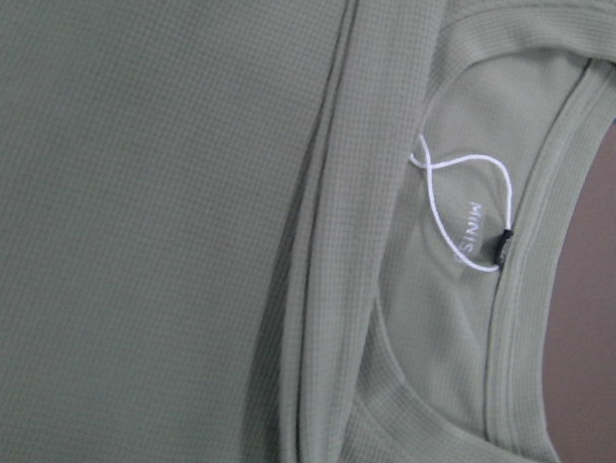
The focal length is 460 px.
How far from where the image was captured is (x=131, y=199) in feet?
0.516

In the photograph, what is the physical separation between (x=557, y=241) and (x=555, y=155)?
3.5 centimetres

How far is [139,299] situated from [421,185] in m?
0.111

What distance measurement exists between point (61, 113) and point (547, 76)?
0.184m

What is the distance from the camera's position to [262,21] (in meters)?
0.167

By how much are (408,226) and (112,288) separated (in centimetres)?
10.8

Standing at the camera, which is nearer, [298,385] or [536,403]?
[298,385]

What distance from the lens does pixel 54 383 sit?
150mm

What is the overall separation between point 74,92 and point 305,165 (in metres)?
0.082

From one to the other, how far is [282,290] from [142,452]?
0.071 meters

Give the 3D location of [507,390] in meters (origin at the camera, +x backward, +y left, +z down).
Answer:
(-0.182, -0.079, 0.063)

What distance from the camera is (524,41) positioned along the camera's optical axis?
18.4cm

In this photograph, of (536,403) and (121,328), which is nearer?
(121,328)

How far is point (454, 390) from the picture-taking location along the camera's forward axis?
17.9 centimetres

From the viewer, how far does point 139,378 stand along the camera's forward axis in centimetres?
15.5

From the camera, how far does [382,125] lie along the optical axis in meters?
0.173

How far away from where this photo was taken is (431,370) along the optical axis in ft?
0.580

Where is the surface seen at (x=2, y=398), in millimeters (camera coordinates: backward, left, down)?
(-147, 97, 53)

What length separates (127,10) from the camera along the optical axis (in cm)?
15.8

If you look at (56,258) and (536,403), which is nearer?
(56,258)

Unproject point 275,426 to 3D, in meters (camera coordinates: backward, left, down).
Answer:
(-0.164, 0.012, 0.070)
